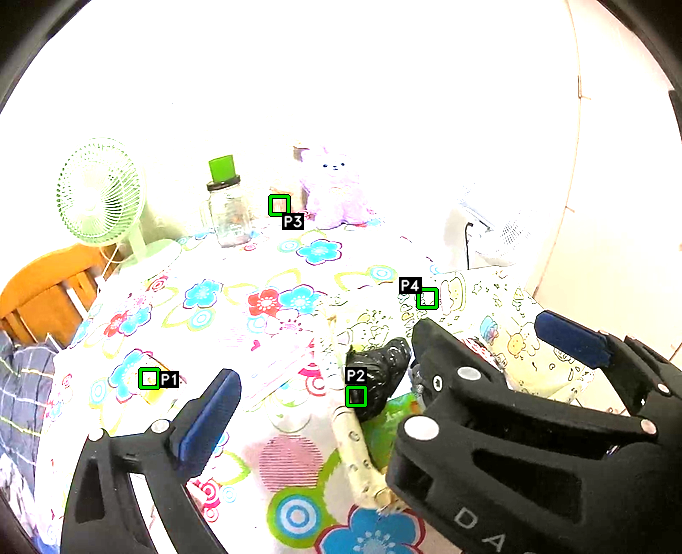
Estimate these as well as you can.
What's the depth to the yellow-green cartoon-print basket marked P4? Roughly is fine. 23 centimetres
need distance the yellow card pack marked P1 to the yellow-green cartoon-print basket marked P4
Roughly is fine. 31 centimetres
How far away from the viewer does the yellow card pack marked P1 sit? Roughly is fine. 23 centimetres
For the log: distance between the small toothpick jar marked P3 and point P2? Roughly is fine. 49 centimetres
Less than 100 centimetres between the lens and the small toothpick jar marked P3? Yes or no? yes
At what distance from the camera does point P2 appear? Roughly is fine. 17 centimetres
